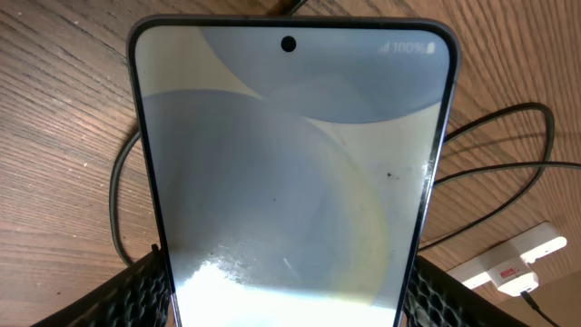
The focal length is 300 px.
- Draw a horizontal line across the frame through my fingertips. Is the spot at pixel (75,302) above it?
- No.
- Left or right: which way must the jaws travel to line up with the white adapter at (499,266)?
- Easy: right.
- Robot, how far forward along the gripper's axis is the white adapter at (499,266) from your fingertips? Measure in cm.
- The white adapter at (499,266): 23.2 cm.
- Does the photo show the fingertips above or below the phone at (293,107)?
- In the photo, the fingertips are below the phone at (293,107).
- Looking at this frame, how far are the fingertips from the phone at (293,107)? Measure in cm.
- Close to 5.4 cm.
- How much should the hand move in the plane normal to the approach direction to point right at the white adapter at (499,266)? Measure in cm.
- The gripper should go 29.0 cm to the right and 23.4 cm down.
